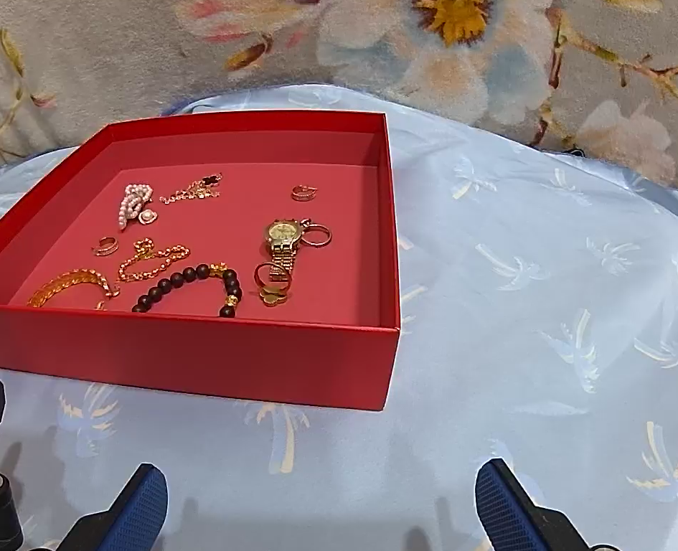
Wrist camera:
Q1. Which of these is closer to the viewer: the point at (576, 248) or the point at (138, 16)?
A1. the point at (576, 248)

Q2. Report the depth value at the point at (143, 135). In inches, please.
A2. 13.9 inches

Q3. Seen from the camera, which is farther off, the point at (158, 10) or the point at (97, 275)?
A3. the point at (158, 10)

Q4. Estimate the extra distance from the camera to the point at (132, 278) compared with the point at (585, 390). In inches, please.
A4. 2.1 inches

